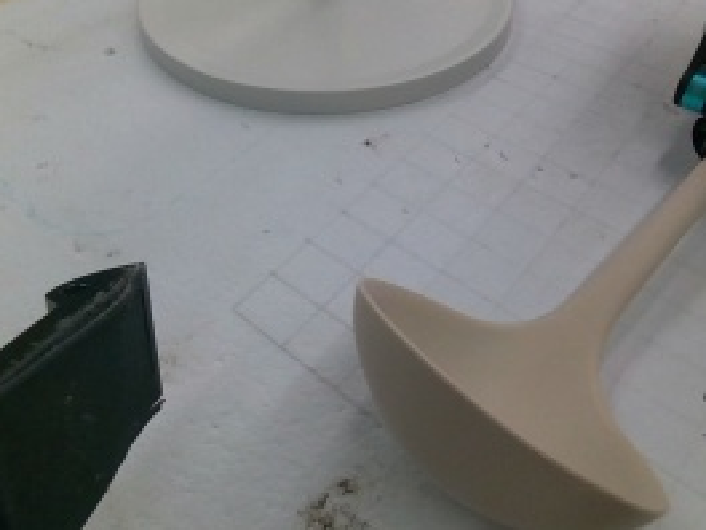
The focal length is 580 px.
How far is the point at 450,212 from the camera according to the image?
0.229 meters

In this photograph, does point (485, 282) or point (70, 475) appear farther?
point (485, 282)

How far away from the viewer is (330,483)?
6.48 inches

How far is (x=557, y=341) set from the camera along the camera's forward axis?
16.5cm

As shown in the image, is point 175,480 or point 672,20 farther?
point 672,20

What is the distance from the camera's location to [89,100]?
10.97 inches

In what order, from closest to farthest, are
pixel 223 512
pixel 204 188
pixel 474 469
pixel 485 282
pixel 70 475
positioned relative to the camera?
1. pixel 70 475
2. pixel 474 469
3. pixel 223 512
4. pixel 485 282
5. pixel 204 188

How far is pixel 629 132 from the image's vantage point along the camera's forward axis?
259 millimetres

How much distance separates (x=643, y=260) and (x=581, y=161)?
7.1 cm

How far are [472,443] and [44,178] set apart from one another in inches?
8.56

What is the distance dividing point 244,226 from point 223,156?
1.69 inches

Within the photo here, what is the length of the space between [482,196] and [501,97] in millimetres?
70

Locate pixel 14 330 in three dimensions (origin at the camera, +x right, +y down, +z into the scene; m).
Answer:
(-0.113, 0.022, 0.198)

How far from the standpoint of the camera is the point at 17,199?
0.237 metres

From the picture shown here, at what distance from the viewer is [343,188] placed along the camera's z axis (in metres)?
0.238

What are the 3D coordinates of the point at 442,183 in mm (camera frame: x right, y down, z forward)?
(37, -34, 240)

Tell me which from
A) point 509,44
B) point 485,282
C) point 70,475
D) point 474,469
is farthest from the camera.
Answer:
point 509,44

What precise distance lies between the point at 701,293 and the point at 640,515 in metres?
0.127

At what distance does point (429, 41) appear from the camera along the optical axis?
11.40 inches

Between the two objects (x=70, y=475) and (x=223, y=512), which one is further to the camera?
(x=223, y=512)

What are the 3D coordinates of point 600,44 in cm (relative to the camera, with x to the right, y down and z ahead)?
(13.4, -11.9, 30.6)

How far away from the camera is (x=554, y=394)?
0.474 ft

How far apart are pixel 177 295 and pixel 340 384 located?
0.068m
